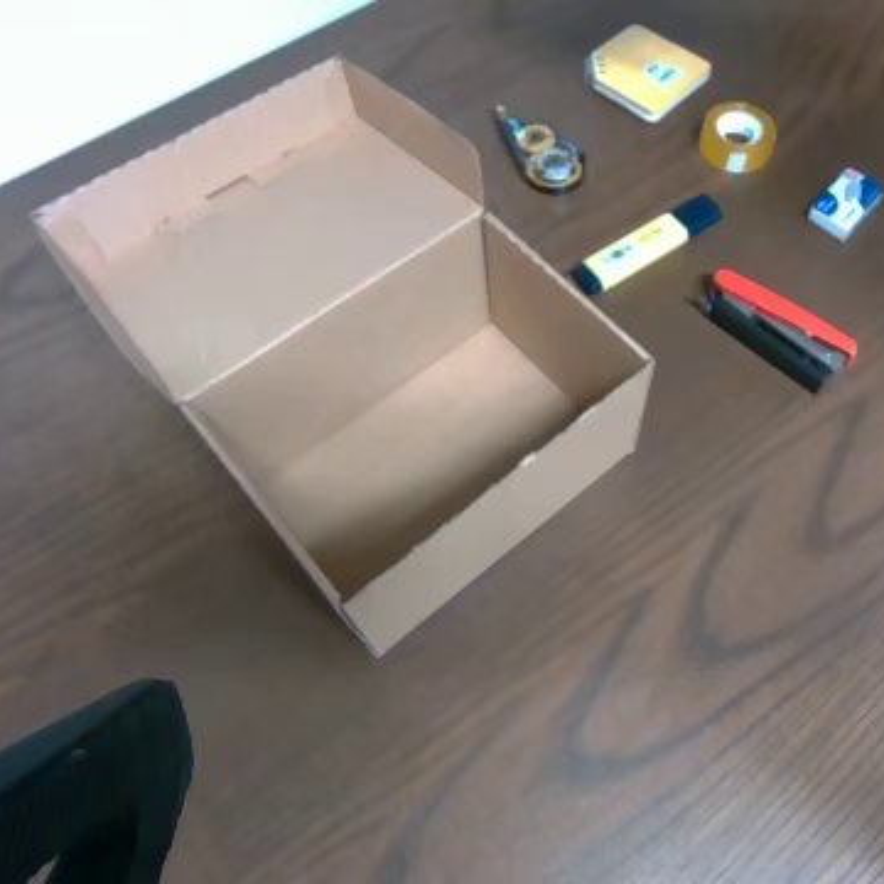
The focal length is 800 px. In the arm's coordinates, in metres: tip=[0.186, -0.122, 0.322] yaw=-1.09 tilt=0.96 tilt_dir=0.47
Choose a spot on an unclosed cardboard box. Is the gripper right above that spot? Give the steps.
Unclosed cardboard box: pixel (403, 381)
Going straight down, the gripper lands at: (533, 841)
Error right in the image ≈ -0.085 m
Error up in the image ≈ 0.260 m
Image right, in the arm's axes = (cos(yaw), sin(yaw)) = (cos(-1.09), sin(-1.09)) = (0.462, -0.887)
Image up, in the arm's axes = (-sin(yaw), cos(yaw)) = (0.887, 0.462)
Move = error right * image right + error up * image up = -0.085 * (0.462, -0.887) + 0.260 * (0.887, 0.462) = (0.191, 0.196) m
Target = tip + move = (0.186, -0.122) + (0.191, 0.196) = (0.377, 0.074) m
Length of the move = sqrt(0.191^2 + 0.196^2) = 0.274 m
Lined up (within 0.02 m)? 0.274 >= 0.02, so no
